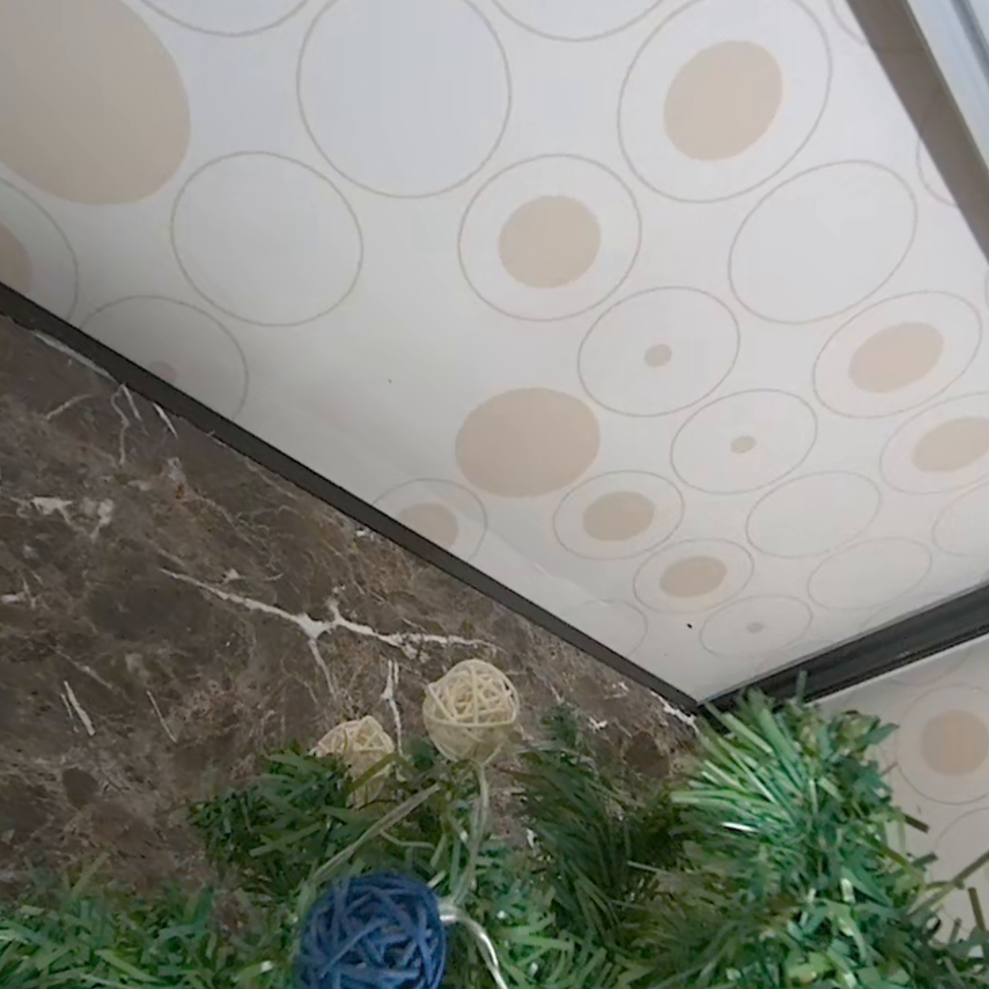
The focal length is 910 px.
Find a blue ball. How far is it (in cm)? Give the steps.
Pixel: (368, 966)
Endpoints: (296, 973), (445, 947)
Apparent size = √((445 − 296)² + (973 − 947)²) = 151 px
True size ≈ 2.7 cm
Depth = focal length × true size / apparent size = 910 × 2.7 / 151 = 16.3 cm
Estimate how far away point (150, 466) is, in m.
0.509
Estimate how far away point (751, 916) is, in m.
0.172
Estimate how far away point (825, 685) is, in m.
0.908
